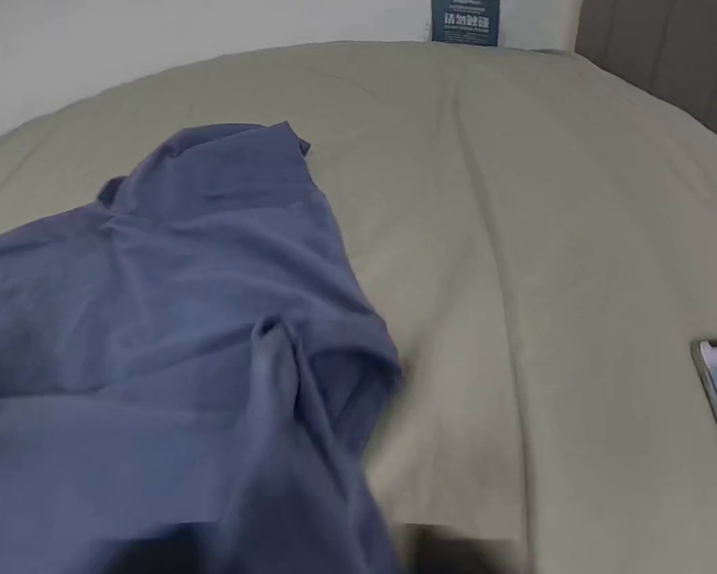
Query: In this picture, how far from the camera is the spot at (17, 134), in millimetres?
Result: 636 millimetres from the camera.
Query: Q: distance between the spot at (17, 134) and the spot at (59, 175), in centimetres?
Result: Estimated: 53.0 centimetres.
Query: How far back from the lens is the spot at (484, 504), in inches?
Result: 6.1 inches.
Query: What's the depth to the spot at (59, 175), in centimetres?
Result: Around 39.6 centimetres.
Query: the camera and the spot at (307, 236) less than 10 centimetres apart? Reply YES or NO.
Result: NO
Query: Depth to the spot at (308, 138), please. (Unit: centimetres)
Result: The spot at (308, 138) sits about 37.7 centimetres away.
